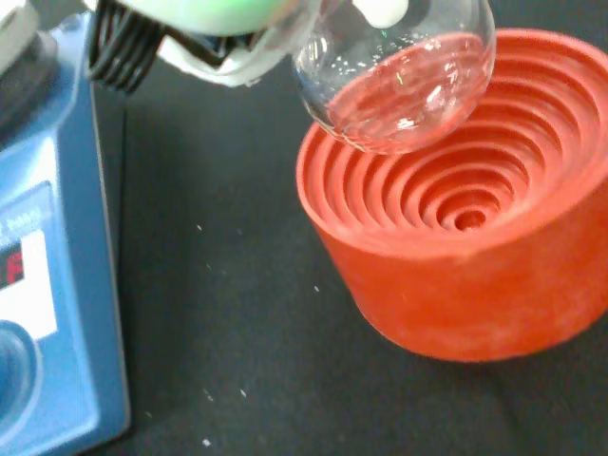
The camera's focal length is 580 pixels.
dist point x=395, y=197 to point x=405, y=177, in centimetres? 0.9 centimetres.
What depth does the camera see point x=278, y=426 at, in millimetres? 184 millimetres.
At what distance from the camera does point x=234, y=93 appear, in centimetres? 34.2 centimetres.
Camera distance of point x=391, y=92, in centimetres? 16.1 centimetres.
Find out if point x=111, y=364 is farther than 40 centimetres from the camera No.
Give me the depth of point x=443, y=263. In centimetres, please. 14.4 centimetres.
